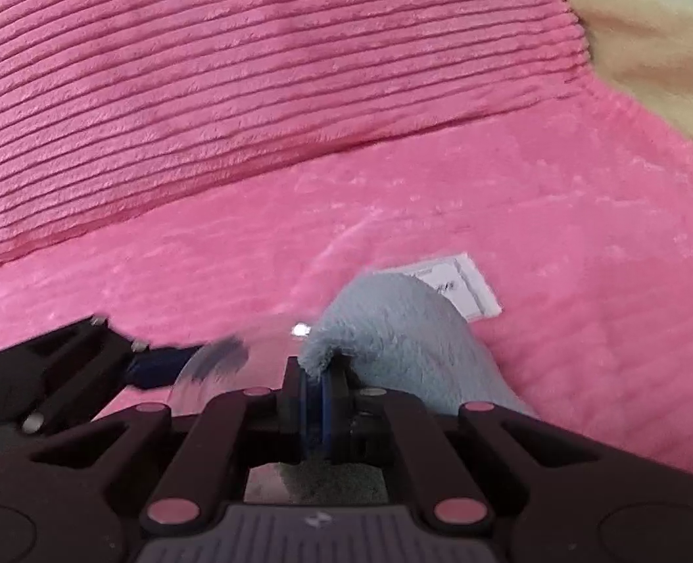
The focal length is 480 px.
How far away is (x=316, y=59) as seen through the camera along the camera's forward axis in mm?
480

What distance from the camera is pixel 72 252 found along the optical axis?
1.610 feet

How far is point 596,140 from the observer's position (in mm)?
439

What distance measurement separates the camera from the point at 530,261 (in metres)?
0.32

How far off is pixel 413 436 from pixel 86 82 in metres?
0.51

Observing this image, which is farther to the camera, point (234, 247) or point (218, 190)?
point (218, 190)

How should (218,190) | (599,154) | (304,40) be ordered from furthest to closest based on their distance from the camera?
(218,190) → (304,40) → (599,154)

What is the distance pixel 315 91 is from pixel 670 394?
0.43 meters

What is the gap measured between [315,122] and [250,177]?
94 millimetres

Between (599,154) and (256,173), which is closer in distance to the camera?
(599,154)

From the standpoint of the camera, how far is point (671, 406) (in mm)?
208

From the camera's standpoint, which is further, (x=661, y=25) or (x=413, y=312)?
(x=661, y=25)

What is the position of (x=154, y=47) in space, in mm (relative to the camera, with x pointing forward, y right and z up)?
(441, -197, 242)

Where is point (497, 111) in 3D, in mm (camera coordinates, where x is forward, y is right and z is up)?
(526, 177, 194)

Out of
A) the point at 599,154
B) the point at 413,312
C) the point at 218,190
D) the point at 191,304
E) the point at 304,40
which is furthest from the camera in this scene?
the point at 218,190

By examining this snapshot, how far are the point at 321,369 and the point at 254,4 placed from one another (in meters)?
0.45

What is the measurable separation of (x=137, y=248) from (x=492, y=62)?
44.7cm

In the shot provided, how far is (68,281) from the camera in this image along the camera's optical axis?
1.460 feet

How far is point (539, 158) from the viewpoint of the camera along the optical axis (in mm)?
433

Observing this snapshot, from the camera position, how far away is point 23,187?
474mm

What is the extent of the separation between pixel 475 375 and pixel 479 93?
0.47 metres

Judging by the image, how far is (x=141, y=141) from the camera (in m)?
0.48

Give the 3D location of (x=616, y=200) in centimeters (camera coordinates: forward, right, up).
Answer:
(35.4, 22.1, 6.2)
